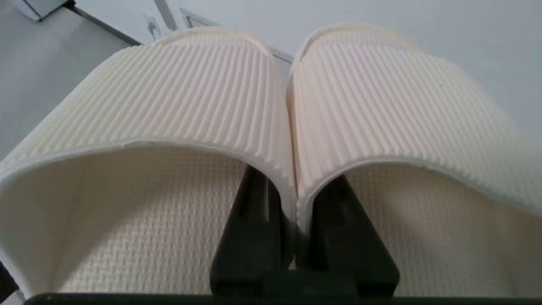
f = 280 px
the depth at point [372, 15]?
Roughly 399 millimeters.
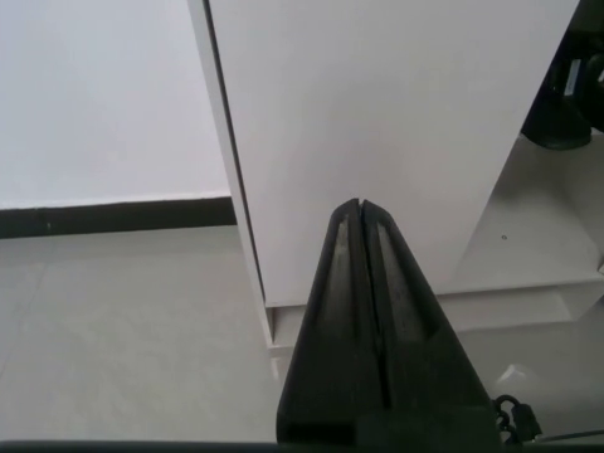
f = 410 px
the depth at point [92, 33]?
Roughly 469 millimeters.
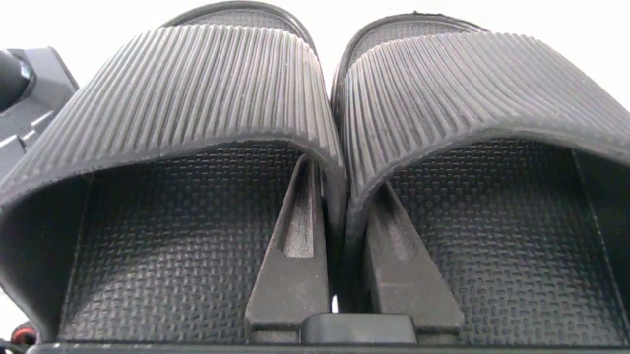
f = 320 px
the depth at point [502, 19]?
Roughly 360 millimeters.
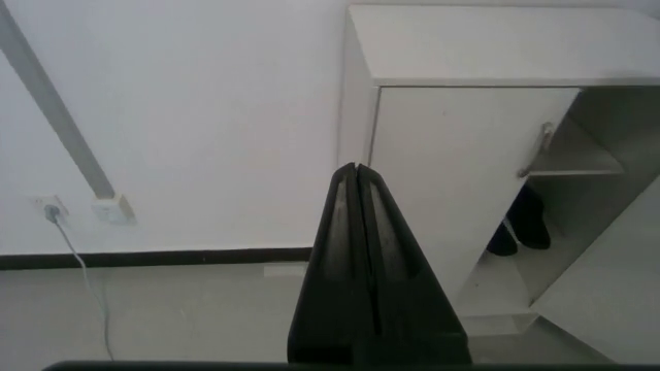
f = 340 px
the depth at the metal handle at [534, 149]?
Roughly 416 millimeters.
